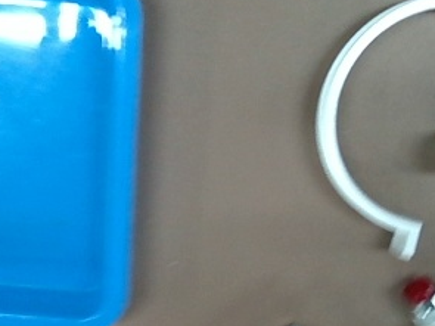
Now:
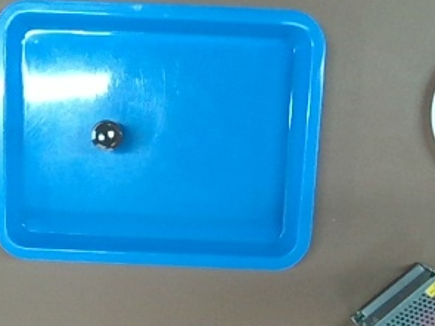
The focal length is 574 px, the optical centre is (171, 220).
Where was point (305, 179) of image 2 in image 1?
[118, 212]
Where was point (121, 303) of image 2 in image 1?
out of view
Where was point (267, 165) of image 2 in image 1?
[75, 185]
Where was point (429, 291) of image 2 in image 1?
out of view
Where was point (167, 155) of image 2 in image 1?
out of view
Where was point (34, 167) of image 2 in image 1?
out of view
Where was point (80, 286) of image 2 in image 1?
out of view
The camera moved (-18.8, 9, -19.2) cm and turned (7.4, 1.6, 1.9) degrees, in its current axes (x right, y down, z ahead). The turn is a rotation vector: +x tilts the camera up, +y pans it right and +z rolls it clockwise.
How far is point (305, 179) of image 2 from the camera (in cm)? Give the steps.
Match in image 1: (118, 212)
Lens distortion: small
Corrected for the turn = (118, 212) rotated by (-7.4, -1.6, -1.9) degrees = (102, 289)
Disparity in x = 102 - 305 = -203 px
Pixels from centre = 102 - 171 = -69 px
Depth = (focal length · move right - pixels from centre · move ahead) / disparity = (574 · (-18.8) - (-69) · (-19.2)) / (-203) = (-10791.2 - 1324.8) / (-203) = -12116 / (-203) = 59.7 cm
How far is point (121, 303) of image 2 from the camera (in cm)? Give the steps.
Match in image 1: out of view, so can't triangulate
Depth ≈ 64.2 cm
